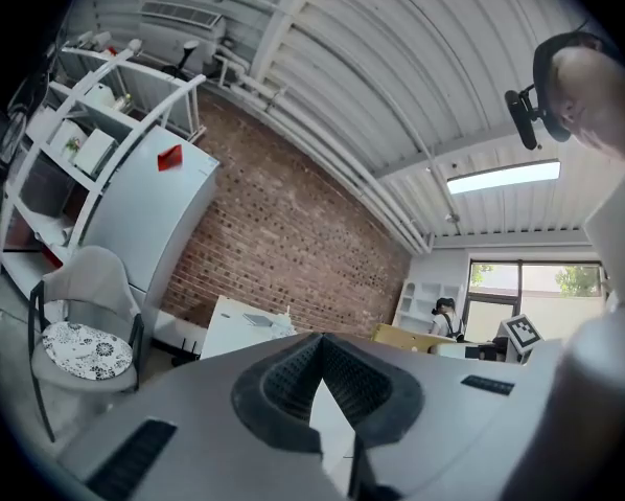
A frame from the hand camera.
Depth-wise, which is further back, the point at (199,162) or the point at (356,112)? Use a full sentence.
Of the point at (199,162) and the point at (356,112), the one sitting further away is the point at (356,112).

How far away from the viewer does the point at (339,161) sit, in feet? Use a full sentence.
Looking through the camera, the point at (339,161) is about 5.7 ft away.

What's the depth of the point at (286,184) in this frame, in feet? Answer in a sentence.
The camera's distance to the point at (286,184) comes out to 5.6 ft.

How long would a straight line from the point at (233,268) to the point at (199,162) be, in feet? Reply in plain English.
Straight-line distance, the point at (233,268) to the point at (199,162): 3.1 ft.

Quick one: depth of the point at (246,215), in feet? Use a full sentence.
From the lens, the point at (246,215) is about 4.9 ft away.

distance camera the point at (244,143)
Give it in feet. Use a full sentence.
From where the picture was taken, the point at (244,143) is about 4.8 ft away.

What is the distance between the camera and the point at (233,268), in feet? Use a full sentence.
Measured from the camera, the point at (233,268) is 4.7 ft away.

